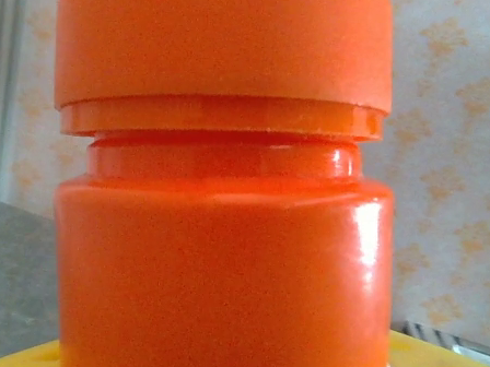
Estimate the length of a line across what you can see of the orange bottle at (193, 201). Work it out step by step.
Real span: about 4.5 cm
Edge pixels: (56, 201), (392, 201)
Apparent span = 392 - 56 = 336 px
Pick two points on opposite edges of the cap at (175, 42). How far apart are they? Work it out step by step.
Real span: about 4.5 cm
Edge pixels: (57, 41), (391, 46)
Apparent span = sqrt((391 - 57)^2 + (46 - 41)^2) = 334 px
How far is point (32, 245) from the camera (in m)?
0.59
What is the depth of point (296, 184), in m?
0.05
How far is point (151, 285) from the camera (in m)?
0.05
